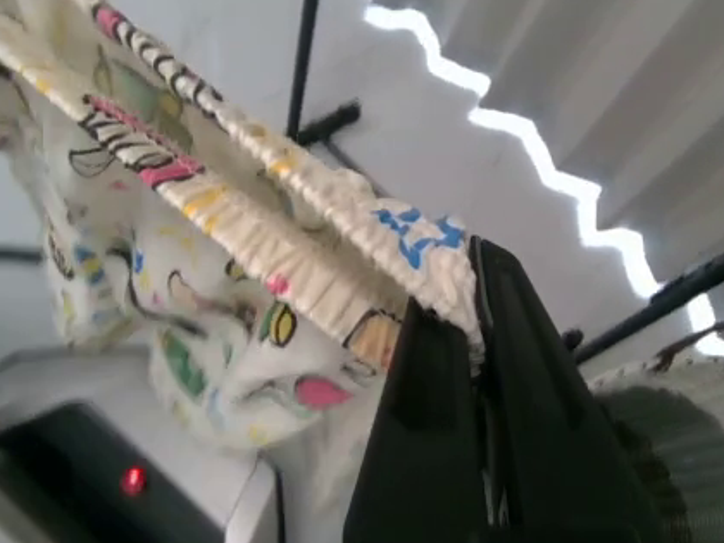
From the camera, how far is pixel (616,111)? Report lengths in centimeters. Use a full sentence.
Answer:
Relative to the camera, pixel (616,111) sits at a depth of 133.8 cm.
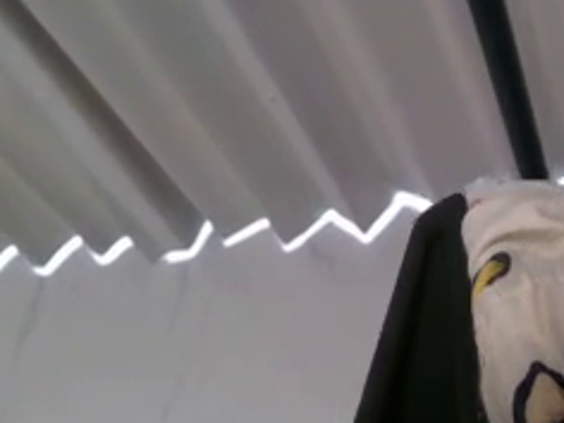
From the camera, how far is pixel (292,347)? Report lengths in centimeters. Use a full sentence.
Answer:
Relative to the camera, pixel (292,347) sits at a depth of 151.3 cm.
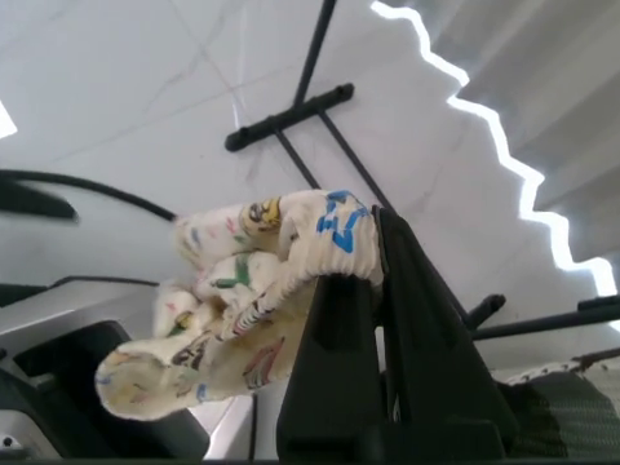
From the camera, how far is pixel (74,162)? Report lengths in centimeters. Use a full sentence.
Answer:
Relative to the camera, pixel (74,162) sits at a depth of 99.1 cm.
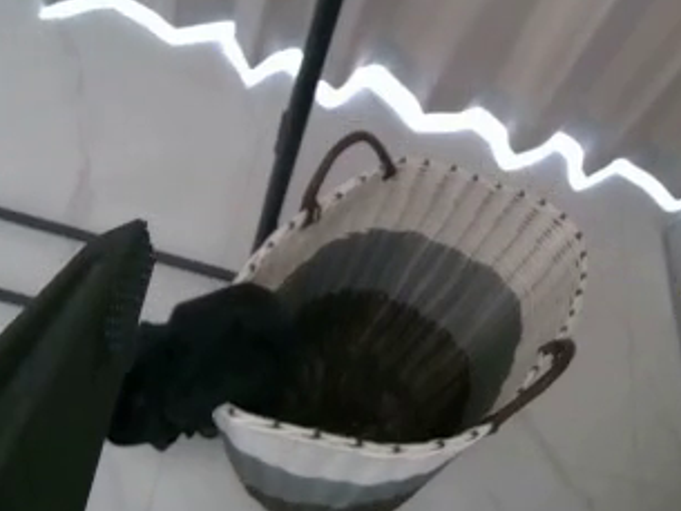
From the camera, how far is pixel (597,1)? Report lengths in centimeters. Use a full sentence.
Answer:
Relative to the camera, pixel (597,1) sits at a depth of 133.8 cm.
